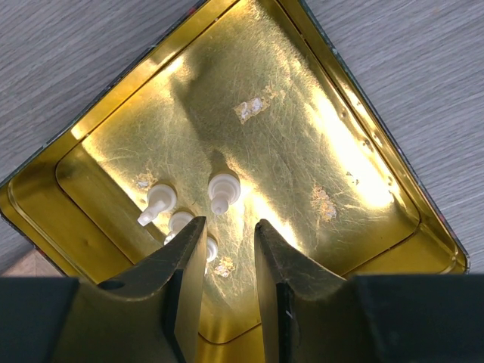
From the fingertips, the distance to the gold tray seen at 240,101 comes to 7 cm.
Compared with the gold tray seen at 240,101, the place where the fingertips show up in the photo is lower.
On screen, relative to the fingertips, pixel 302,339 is lower.
